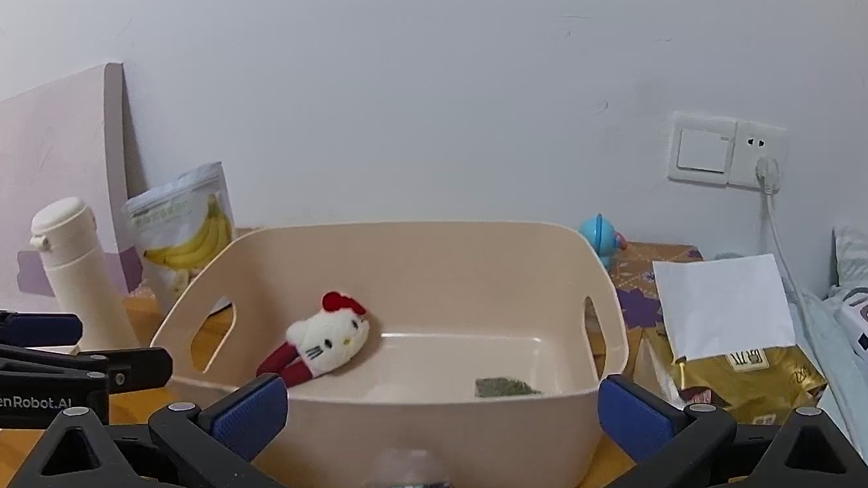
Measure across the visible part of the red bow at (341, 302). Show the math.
True size: about 3.5 cm
Edge pixels: (322, 300), (362, 306)
Size in pixels = sqrt((362 - 322)^2 + (306 - 300)^2) = 40 px
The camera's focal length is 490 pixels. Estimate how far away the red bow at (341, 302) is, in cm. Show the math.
Depth = focal length * true size / size in pixels = 490 * 3.5 / 40 = 42.9 cm
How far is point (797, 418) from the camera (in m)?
0.077
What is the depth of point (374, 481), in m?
0.269
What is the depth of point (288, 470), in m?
0.274
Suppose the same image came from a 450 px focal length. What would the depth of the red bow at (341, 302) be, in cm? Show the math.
Depth = focal length * true size / size in pixels = 450 * 3.5 / 40 = 39.4 cm
